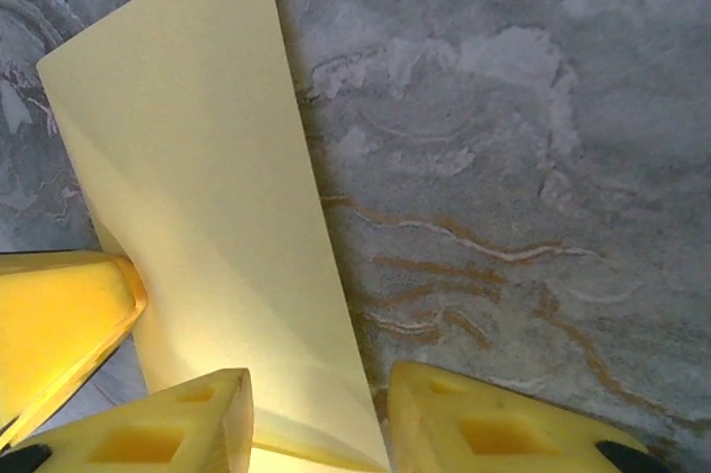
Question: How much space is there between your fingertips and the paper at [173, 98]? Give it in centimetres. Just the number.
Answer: 6.7

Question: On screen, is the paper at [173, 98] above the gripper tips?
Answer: yes

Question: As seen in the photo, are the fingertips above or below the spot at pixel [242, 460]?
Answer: above

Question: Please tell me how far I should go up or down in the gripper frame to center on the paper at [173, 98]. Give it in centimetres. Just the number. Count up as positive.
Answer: 4.4

